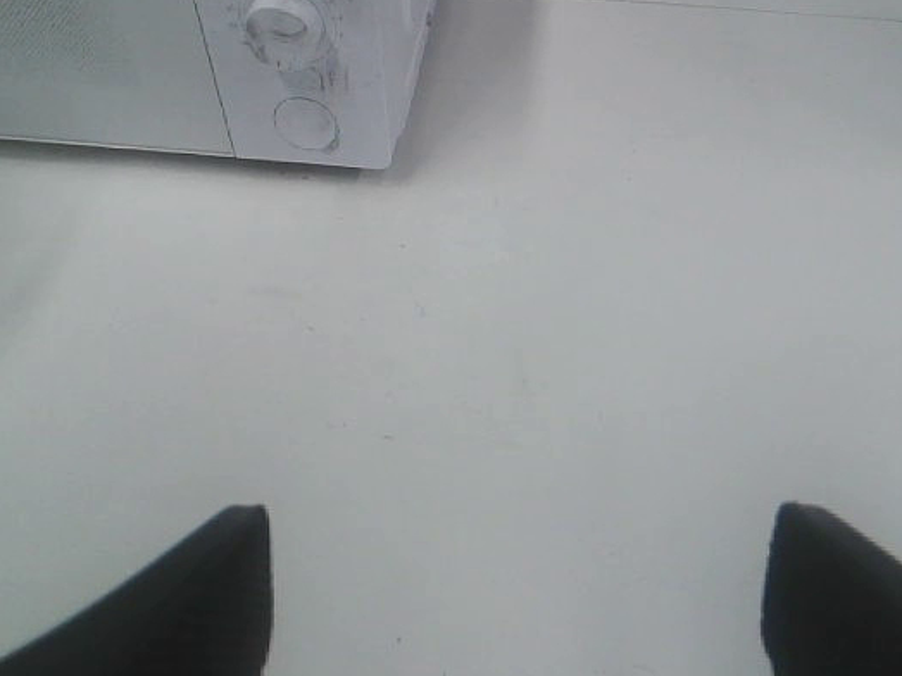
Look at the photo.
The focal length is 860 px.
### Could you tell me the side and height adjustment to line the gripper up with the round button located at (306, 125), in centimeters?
left by 11cm, up by 1cm

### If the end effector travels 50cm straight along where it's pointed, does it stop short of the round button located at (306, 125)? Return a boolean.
false

